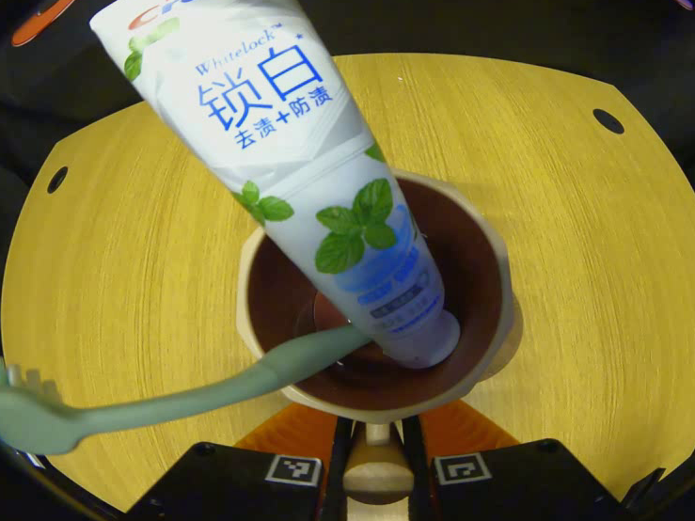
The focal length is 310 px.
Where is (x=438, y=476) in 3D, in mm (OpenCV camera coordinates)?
(22, 64, 56)

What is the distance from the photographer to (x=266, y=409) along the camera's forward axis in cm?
15.8

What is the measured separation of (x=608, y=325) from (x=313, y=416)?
0.207 meters

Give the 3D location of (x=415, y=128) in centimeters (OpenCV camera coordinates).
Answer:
(5.3, -12.3, 22.0)

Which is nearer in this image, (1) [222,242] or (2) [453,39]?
(1) [222,242]

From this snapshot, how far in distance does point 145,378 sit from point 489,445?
0.228m

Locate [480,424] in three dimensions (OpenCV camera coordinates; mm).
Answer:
(45, 66, 84)

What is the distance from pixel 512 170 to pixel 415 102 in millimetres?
112

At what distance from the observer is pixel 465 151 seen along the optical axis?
208 millimetres

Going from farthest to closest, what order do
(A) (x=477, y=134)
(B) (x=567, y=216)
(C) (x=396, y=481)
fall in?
(A) (x=477, y=134), (B) (x=567, y=216), (C) (x=396, y=481)

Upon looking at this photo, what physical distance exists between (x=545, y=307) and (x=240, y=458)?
19.1cm

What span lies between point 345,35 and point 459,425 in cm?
42.1

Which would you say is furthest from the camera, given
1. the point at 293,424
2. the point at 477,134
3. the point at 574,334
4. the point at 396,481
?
the point at 477,134

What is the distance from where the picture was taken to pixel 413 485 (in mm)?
61

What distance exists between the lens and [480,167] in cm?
20.2

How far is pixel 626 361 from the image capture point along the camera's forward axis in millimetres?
140

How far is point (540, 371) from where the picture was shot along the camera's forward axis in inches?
5.94

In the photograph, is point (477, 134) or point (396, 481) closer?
point (396, 481)

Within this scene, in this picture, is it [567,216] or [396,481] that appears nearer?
[396,481]

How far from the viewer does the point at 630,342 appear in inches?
5.66

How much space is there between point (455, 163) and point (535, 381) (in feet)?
0.607

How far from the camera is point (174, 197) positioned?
0.730 ft

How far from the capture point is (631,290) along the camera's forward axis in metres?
0.157
